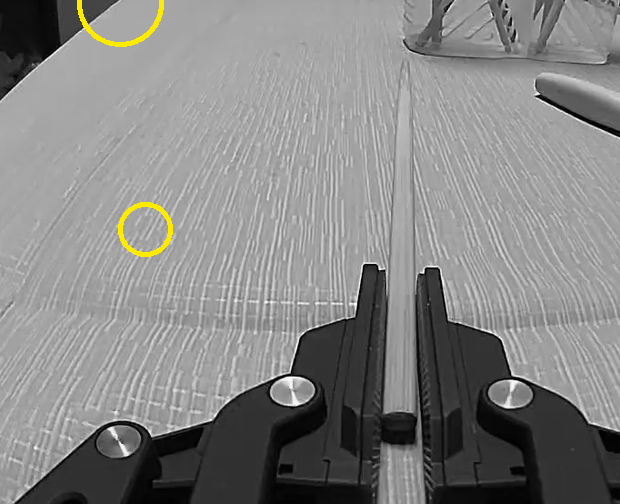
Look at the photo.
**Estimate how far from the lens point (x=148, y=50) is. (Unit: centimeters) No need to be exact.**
31

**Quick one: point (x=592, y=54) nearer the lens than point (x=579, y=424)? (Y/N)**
N.

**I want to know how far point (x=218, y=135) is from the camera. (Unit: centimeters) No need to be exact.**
22

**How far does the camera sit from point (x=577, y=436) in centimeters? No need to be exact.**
7

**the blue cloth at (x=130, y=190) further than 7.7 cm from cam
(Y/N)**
Y.

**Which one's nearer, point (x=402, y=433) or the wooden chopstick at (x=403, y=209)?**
point (x=402, y=433)

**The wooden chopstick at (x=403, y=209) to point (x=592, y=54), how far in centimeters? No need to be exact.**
25

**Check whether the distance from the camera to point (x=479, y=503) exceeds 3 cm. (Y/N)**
Y.

